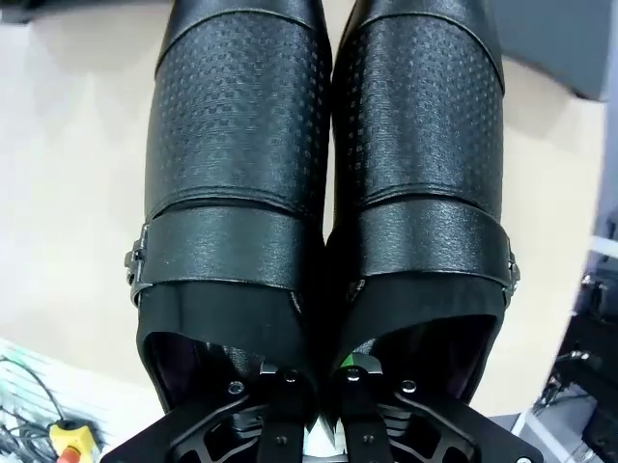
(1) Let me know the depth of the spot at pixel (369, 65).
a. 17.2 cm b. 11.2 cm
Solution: b
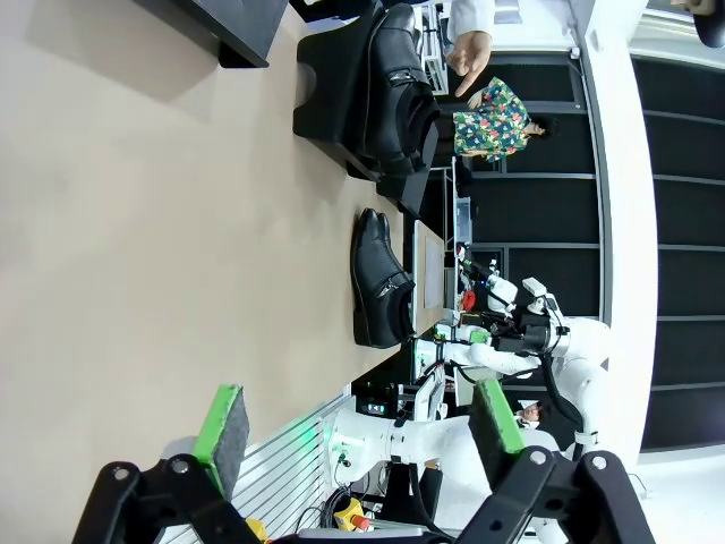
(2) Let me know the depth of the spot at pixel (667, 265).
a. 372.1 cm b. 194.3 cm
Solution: a
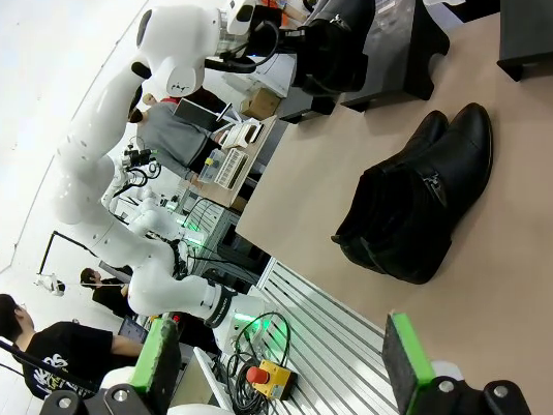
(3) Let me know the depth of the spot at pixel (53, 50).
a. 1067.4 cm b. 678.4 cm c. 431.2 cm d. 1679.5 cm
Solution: c
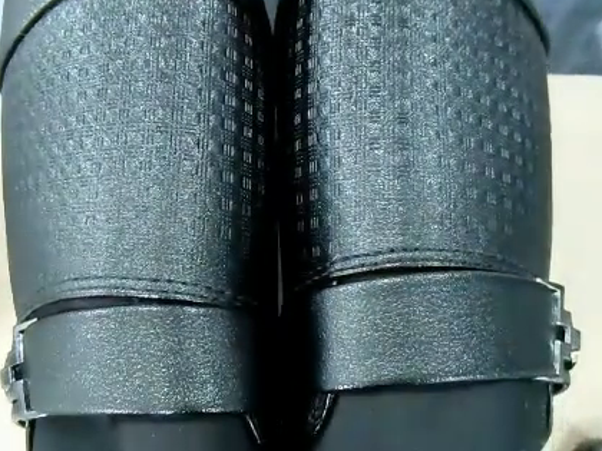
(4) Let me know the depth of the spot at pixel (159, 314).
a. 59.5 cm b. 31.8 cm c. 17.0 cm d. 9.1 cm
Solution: d
